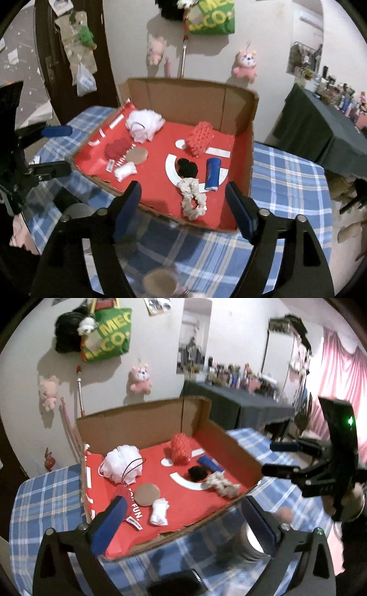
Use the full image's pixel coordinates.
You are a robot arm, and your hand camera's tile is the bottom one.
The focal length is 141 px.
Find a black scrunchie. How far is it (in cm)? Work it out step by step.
Location: (197, 473)
Opposite edges: (188, 472), (208, 474)
Size in the image = √((208 - 188)² + (474 - 472)²) = 20 px
Real size ≈ 4.8 cm
Depth = focal length × real size / size in the image = 141 × 4.8 / 20 = 33.8 cm
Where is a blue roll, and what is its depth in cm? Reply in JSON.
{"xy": [210, 464], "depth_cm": 35.3}
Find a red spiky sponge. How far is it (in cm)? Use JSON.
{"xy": [181, 450], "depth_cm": 34.0}
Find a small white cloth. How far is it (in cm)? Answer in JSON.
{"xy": [159, 511], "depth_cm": 23.5}
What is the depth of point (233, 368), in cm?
117.5
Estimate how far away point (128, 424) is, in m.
0.322
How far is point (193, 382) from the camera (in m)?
1.114
